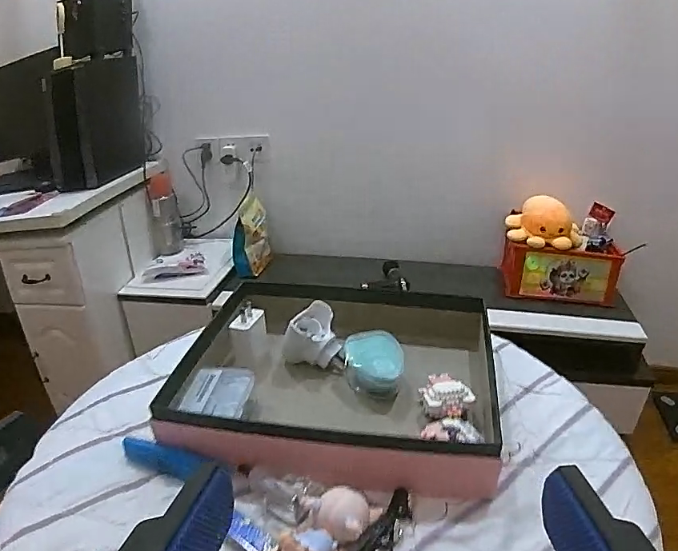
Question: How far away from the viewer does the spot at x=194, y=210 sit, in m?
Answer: Its depth is about 1.612 m.

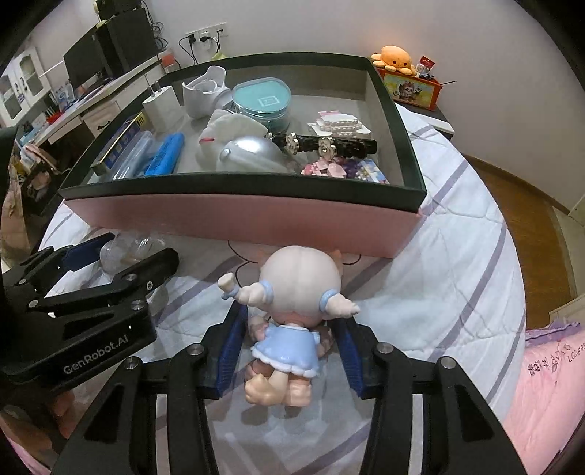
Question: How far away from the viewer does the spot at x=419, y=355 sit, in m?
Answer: Its depth is about 0.100 m.

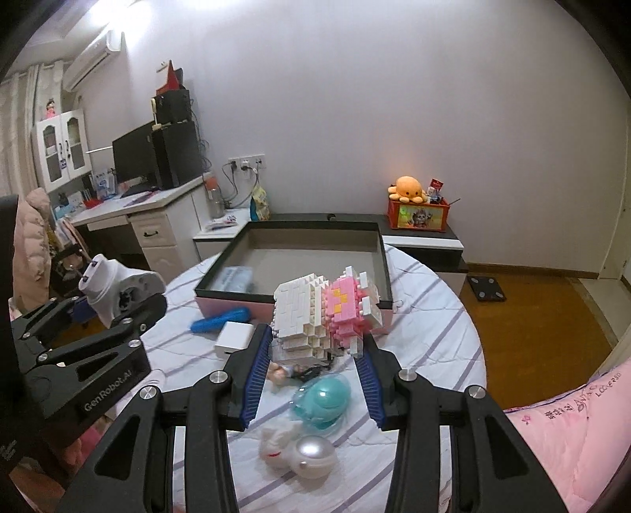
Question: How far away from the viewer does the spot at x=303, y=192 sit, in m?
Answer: Its depth is about 1.434 m.

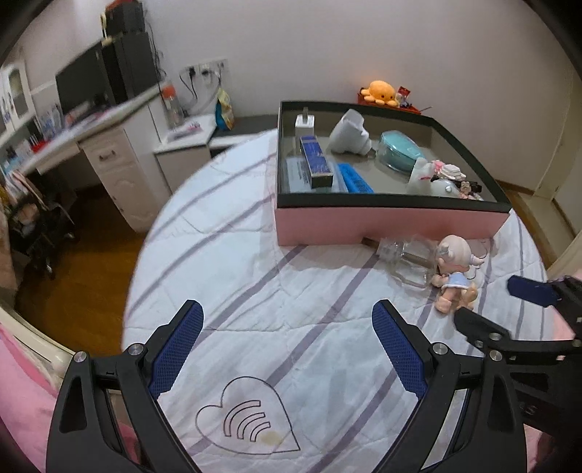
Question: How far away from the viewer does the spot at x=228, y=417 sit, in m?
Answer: Its depth is about 0.112 m.

